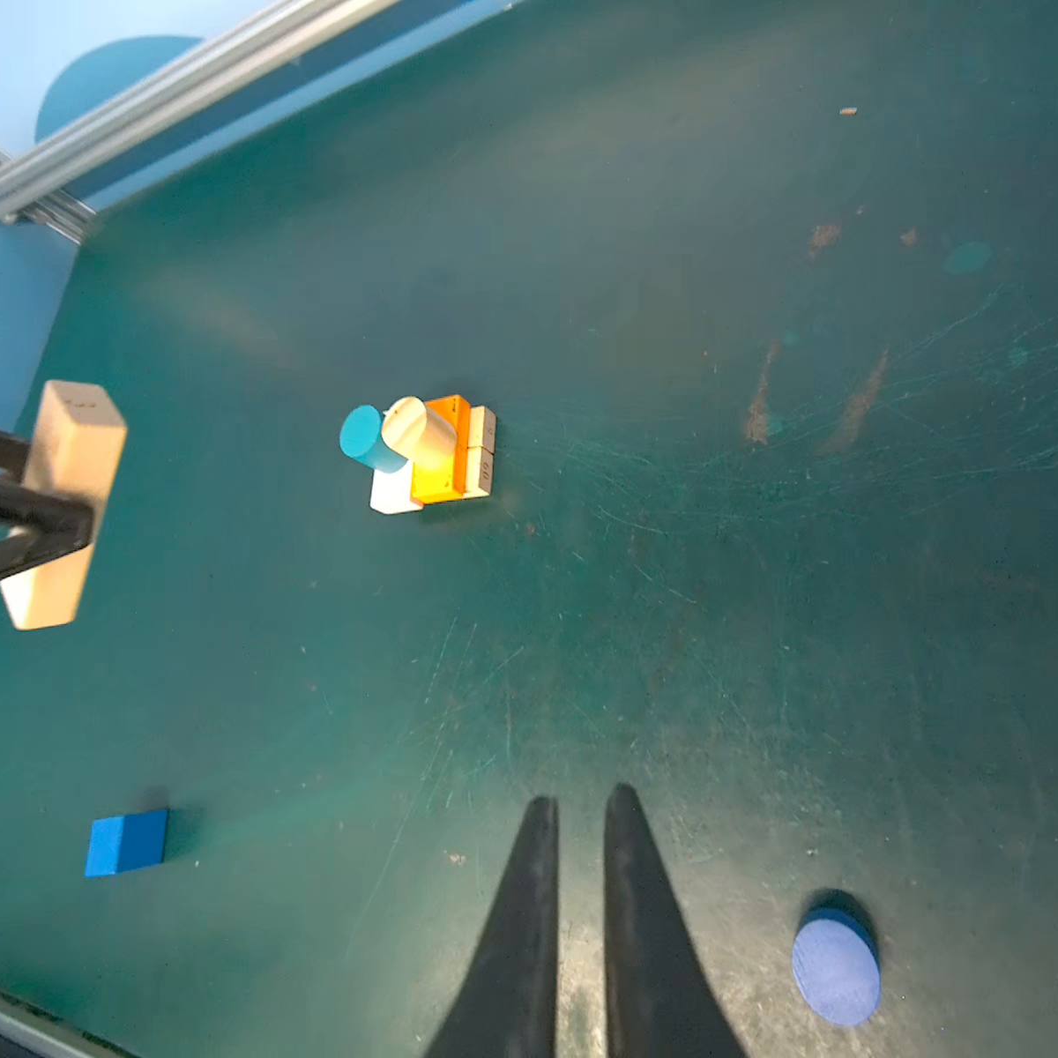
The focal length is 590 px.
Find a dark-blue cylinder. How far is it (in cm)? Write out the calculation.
Position in the image: (836, 966)
Edge pixels: (798, 986), (873, 954)
Size in the image = sqrt((873 - 798)**2 + (986 - 954)**2) = 82 px
True size ~ 2.9 cm
Distance from the camera = focal length * true size / size in the image = 590 * 2.9 / 82 = 20.9 cm
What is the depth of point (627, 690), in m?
0.290
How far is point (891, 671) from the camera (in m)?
0.247
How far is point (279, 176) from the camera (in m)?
0.572
